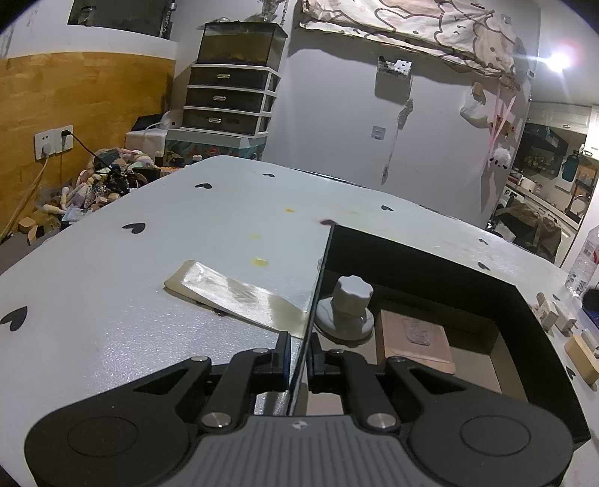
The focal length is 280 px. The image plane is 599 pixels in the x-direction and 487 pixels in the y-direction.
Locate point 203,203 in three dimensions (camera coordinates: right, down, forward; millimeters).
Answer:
(-133, -99, 368)

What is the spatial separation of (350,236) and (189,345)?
145mm

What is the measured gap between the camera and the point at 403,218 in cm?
49.7

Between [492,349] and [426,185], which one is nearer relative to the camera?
[492,349]

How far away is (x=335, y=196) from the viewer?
1.686 feet

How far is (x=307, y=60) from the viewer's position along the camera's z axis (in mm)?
917

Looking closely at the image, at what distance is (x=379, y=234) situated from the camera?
0.408 metres

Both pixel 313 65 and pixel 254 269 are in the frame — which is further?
pixel 313 65

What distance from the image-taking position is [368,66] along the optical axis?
0.882m

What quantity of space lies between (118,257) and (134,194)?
0.179m

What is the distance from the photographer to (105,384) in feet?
0.413

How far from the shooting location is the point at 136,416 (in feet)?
0.166

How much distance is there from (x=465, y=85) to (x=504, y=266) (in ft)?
2.975

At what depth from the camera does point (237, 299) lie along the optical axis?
0.699 feet

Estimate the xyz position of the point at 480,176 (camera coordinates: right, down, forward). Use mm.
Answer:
(817, -439, 1012)

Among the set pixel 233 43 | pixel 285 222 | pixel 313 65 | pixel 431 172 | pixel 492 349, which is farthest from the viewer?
pixel 431 172

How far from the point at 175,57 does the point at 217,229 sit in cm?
127.1

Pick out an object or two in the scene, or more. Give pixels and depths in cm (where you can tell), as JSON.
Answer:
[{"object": "brown wooden block", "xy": [413, 340], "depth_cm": 19.9}, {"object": "black box", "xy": [430, 263], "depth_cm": 22.0}, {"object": "clear bottle", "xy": [584, 258]}, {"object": "pale flat strip", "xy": [231, 294], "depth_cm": 21.5}]
